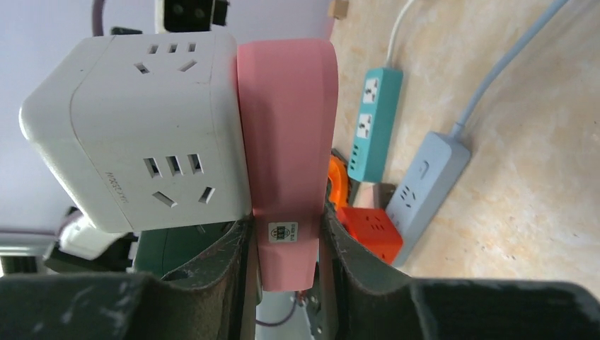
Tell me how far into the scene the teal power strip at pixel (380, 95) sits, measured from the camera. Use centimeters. The depth is 40.9 cm.
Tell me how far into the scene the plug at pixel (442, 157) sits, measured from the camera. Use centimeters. The plug at pixel (442, 157) sits about 29.7 cm away.
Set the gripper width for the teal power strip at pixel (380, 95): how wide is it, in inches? Somewhere near 2.1 in.
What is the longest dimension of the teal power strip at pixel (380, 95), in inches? Estimated 6.1 in.
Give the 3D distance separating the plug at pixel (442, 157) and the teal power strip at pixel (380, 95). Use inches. I get 5.7 in.
